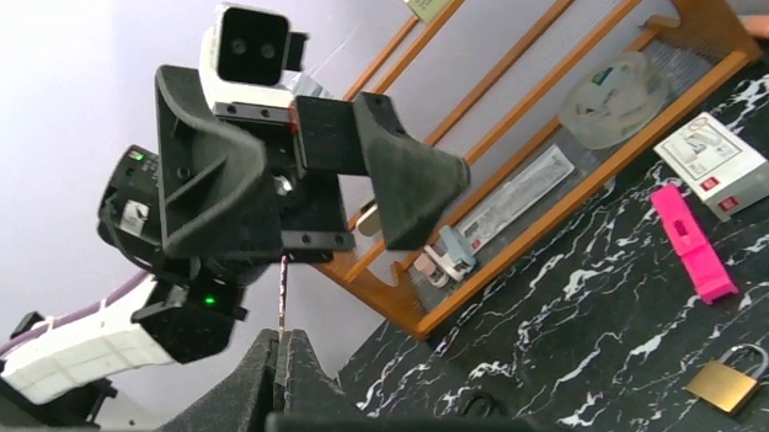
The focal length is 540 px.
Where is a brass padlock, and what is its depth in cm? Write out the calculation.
Pixel: (722, 385)
Edge pixels: (708, 402), (758, 346)
Apparent size = sqrt((758 - 708)**2 + (402 - 346)**2) = 75 px
True size ~ 6.0 cm
Depth = focal length * true size / apparent size = 540 * 6.0 / 75 = 43.2 cm
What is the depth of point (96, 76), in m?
0.724
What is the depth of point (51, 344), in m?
0.455
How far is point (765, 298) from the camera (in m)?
0.420
